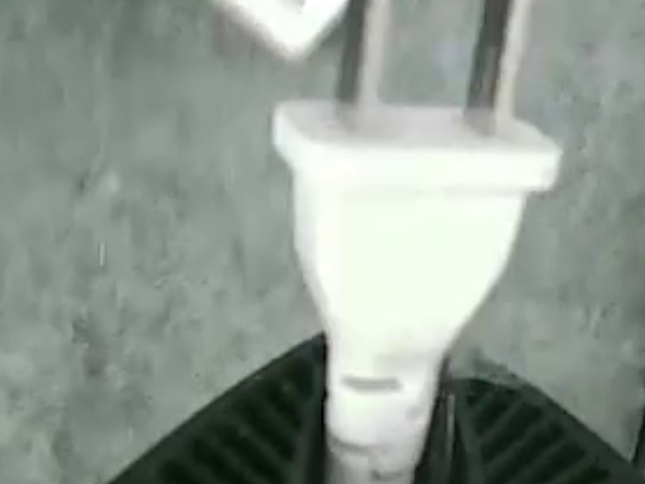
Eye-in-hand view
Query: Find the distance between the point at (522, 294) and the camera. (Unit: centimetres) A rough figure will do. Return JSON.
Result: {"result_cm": 24}
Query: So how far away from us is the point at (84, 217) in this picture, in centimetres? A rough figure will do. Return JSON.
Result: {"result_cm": 23}
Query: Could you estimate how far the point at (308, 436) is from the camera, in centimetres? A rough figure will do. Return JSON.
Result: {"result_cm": 11}
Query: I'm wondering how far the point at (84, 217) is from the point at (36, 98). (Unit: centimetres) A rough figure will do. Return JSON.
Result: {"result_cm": 3}
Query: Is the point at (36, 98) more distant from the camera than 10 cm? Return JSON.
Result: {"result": true}
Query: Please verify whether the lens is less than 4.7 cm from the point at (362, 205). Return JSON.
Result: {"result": false}
